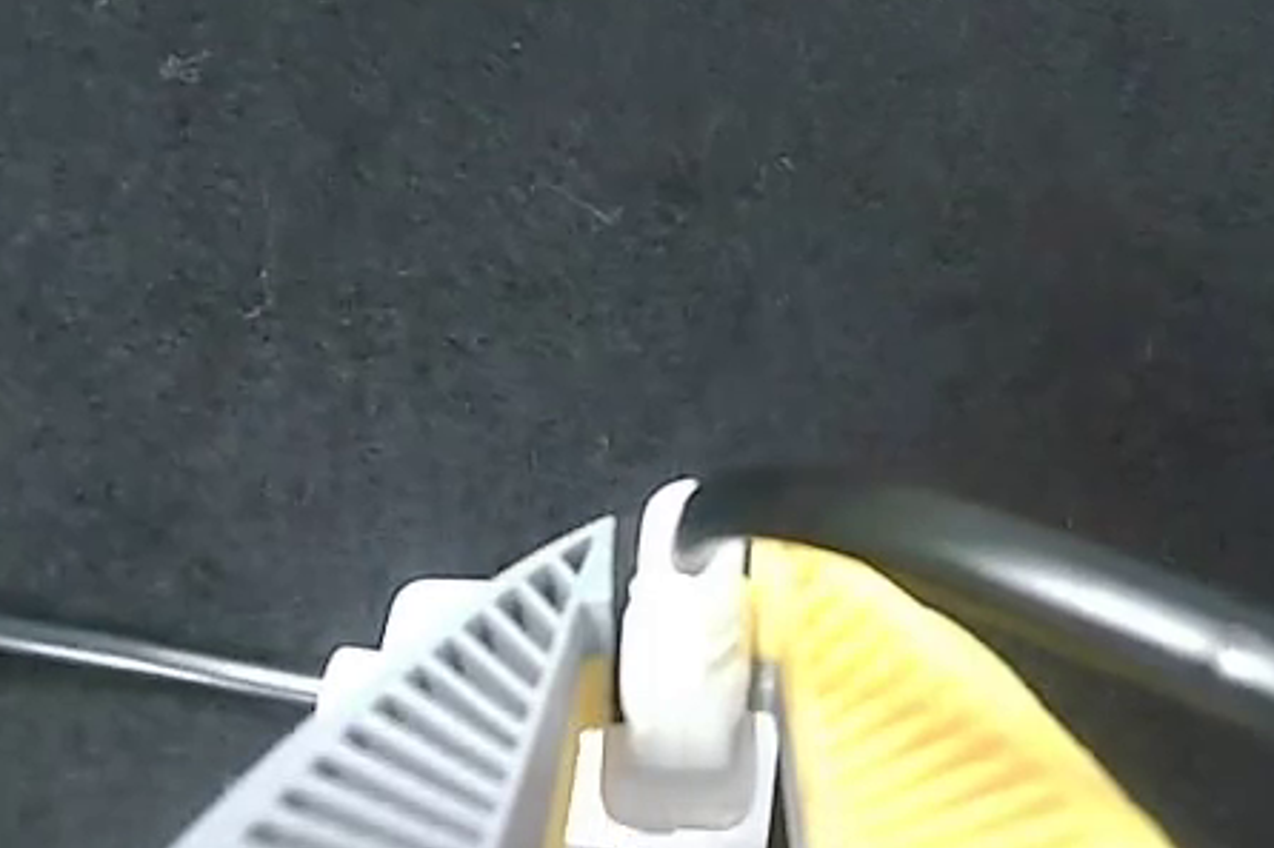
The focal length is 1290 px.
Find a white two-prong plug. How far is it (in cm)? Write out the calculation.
Location: (684, 689)
Endpoints: (618, 654), (749, 656)
Apparent size = sqrt((749 - 618)^2 + (656 - 654)^2) = 131 px
Real size: about 1.2 cm
Distance from the camera = focal length * real size / apparent size = 1290 * 1.2 / 131 = 11.8 cm
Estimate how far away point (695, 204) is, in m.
0.206
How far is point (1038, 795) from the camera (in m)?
0.088
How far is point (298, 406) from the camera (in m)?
0.183
